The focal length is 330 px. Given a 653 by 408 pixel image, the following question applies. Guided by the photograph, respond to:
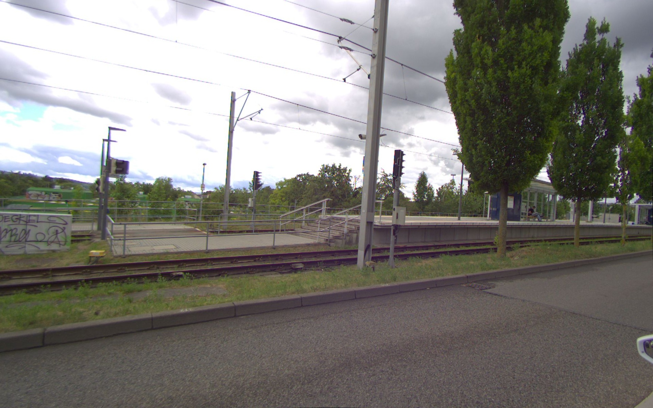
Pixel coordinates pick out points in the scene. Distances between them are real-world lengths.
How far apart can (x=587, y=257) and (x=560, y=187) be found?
12.5 ft

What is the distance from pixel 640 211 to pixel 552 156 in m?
52.1

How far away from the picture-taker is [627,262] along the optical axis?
33.5ft

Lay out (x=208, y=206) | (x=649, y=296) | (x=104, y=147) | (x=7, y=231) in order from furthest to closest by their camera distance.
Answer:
(x=208, y=206) → (x=104, y=147) → (x=7, y=231) → (x=649, y=296)

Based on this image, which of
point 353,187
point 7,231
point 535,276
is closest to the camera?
point 535,276

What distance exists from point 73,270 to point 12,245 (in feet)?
13.3

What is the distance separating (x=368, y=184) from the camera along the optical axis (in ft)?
31.5

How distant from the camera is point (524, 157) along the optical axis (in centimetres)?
978

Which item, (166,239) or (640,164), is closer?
(166,239)

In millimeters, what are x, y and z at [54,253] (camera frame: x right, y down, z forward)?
(-8469, 1384, 10341)

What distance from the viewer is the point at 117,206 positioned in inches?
925

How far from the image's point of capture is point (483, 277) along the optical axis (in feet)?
24.6

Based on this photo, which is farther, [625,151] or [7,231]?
[625,151]

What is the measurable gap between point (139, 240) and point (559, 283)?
41.8 ft

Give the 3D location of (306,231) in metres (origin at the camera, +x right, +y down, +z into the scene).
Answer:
(-1.04, 1.11, 15.72)

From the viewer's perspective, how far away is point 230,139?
1929cm

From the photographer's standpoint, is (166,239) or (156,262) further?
(166,239)

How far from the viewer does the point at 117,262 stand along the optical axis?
8.79 m

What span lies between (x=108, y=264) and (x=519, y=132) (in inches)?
473

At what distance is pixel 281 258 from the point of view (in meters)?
11.1

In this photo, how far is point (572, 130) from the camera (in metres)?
12.9

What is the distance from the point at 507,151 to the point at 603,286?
4919mm

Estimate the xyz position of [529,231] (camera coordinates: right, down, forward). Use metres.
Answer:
(14.09, 1.71, 23.57)
